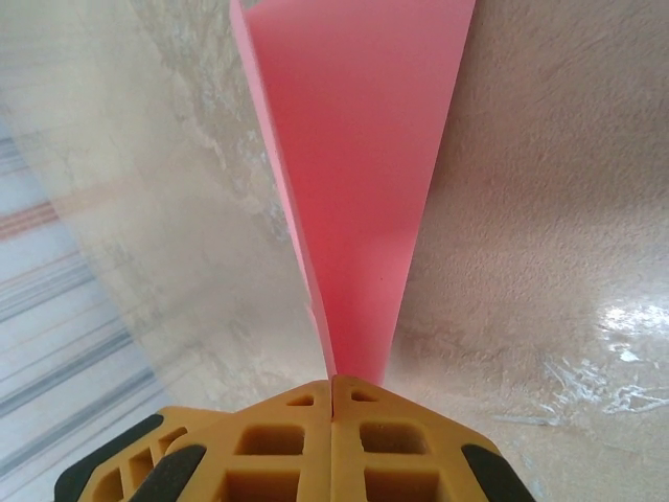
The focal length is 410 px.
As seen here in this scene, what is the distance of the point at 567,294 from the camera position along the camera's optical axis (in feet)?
0.355

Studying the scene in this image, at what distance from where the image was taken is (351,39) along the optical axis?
116 millimetres

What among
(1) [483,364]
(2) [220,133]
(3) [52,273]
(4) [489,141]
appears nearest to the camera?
(4) [489,141]

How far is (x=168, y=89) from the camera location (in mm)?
205

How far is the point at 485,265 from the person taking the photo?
12.2 centimetres

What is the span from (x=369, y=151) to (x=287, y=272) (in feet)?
0.313

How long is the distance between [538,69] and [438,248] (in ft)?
0.192

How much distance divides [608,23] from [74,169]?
0.448 m

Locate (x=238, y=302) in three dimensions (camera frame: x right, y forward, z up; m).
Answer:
(-0.060, 0.264, -0.035)

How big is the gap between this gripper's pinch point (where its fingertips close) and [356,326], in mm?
44

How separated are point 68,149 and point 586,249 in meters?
0.435

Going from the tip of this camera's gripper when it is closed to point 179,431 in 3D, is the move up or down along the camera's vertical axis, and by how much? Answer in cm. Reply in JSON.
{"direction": "down", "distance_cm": 2.6}

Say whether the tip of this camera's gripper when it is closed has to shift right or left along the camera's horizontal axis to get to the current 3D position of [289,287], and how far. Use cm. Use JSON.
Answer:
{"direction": "left", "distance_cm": 2.3}

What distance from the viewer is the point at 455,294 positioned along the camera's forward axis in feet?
0.443

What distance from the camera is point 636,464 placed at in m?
0.117

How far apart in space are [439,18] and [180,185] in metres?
0.190

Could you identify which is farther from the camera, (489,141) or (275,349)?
(275,349)

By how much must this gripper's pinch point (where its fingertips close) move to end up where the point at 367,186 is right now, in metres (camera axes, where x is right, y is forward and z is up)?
(0.010, 0.034, 0.053)

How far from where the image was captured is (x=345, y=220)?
13.2cm

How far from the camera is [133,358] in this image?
2.072ft

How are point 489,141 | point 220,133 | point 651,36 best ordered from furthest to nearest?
1. point 220,133
2. point 489,141
3. point 651,36

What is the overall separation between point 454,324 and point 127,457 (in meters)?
0.116

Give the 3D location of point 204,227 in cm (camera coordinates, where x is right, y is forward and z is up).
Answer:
(-7.7, 24.9, 1.3)

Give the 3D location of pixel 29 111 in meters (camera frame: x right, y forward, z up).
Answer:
(-0.314, 0.424, 0.142)

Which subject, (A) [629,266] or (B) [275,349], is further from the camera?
(B) [275,349]

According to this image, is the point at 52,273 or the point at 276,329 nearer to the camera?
the point at 276,329

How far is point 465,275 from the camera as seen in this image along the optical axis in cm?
12.9
